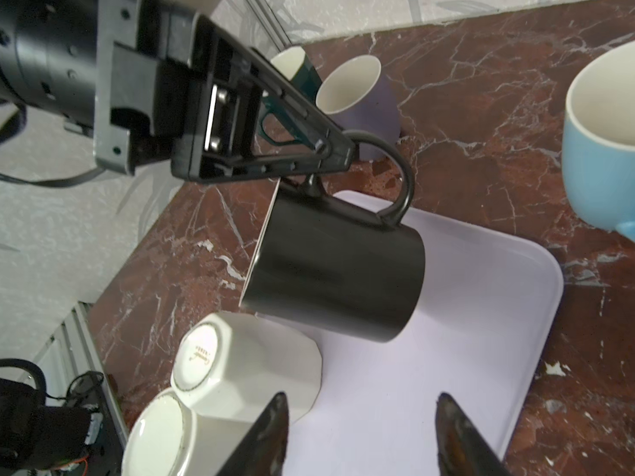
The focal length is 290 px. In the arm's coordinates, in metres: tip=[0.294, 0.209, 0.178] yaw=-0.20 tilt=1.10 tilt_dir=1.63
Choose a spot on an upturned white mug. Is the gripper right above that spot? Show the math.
Upturned white mug: pixel (246, 367)
Where the gripper would land: (459, 426)
Offset right in the image ≈ -0.130 m
Offset up in the image ≈ 0.033 m
Image right, in the arm's axes = (cos(yaw), sin(yaw)) = (cos(-0.20), sin(-0.20)) = (0.980, -0.199)
Image up, in the arm's axes = (-sin(yaw), cos(yaw)) = (0.199, 0.980)
Move = offset right × image right + offset up × image up = -0.130 × (0.980, -0.199) + 0.033 × (0.199, 0.980) = (-0.121, 0.058) m
New position = tip + move = (0.294, 0.209) + (-0.121, 0.058) = (0.173, 0.267) m
Length of the move = √((-0.121)² + 0.058²) = 0.134 m
Lined up (within 0.02 m)? 0.134 ≥ 0.02, so no
